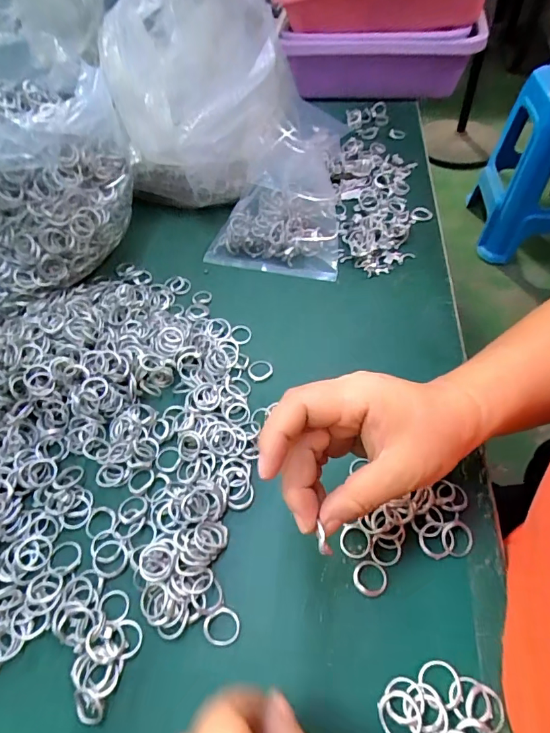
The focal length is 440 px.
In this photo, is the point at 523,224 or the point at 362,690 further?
the point at 523,224

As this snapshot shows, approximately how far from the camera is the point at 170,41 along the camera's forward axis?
47.1 centimetres

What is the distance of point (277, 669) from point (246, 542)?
0.243 feet

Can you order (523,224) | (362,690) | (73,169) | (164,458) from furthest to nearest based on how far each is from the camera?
(523,224) > (73,169) > (164,458) > (362,690)

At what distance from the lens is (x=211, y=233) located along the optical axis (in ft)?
1.764

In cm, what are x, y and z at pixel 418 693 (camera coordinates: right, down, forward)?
(7.9, 18.0, 24.9)

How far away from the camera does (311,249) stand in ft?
1.523

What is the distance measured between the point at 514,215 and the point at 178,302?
1173 millimetres

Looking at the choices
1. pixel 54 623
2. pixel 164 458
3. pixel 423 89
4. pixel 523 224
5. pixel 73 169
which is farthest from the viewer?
pixel 523 224

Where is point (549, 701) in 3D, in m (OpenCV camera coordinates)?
(0.116, 0.142, 0.190)

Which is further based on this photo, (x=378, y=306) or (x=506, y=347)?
(x=378, y=306)

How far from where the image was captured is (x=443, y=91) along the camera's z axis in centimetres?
62.2

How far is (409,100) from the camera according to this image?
63.4cm

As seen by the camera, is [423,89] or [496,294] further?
[496,294]

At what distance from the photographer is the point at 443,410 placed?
23.9 centimetres

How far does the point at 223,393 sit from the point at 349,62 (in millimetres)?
513

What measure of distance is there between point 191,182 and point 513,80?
168.2 cm

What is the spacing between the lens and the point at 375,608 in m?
0.278

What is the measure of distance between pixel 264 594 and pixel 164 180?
0.454 m

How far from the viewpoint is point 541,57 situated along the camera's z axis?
1.618m

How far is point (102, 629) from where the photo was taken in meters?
0.277

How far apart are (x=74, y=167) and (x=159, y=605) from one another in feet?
1.189

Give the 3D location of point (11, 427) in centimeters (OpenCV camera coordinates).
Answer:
(-20.6, 4.7, 35.4)
